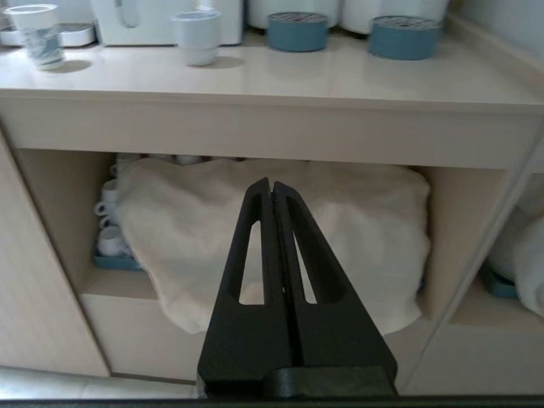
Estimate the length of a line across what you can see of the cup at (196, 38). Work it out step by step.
Physical size ≈ 7.4 cm
Edges: (175, 38), (220, 38)
Apparent size = 220 - 175 = 45 px
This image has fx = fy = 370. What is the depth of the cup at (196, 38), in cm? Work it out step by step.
Depth = focal length × physical size / apparent size = 370 × 7.4 / 45 = 60.8 cm
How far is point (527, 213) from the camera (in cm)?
77.6
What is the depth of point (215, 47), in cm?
62.6
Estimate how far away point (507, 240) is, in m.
0.826
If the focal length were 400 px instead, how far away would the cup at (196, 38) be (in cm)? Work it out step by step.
Depth = focal length × physical size / apparent size = 400 × 7.4 / 45 = 65.8 cm
